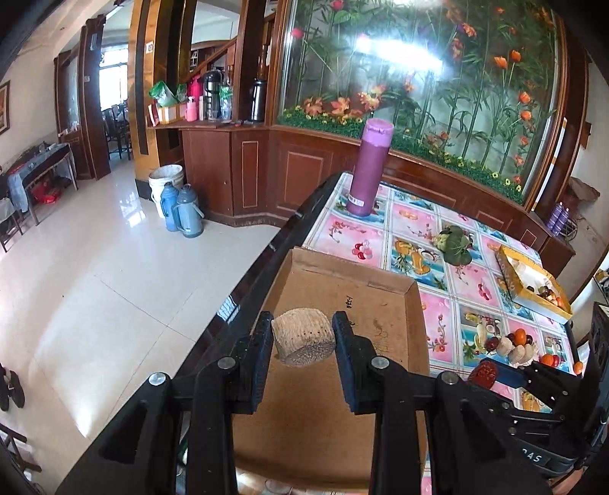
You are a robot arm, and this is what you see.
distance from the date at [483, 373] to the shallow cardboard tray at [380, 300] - 8.0 in.
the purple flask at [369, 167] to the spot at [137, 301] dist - 52.1 in.
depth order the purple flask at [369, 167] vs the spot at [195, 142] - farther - The spot at [195, 142].
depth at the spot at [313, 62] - 39.9 in.
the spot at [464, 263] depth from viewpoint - 17.4 in.
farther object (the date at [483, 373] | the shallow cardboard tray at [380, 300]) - The shallow cardboard tray.
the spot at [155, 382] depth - 2.4 in.
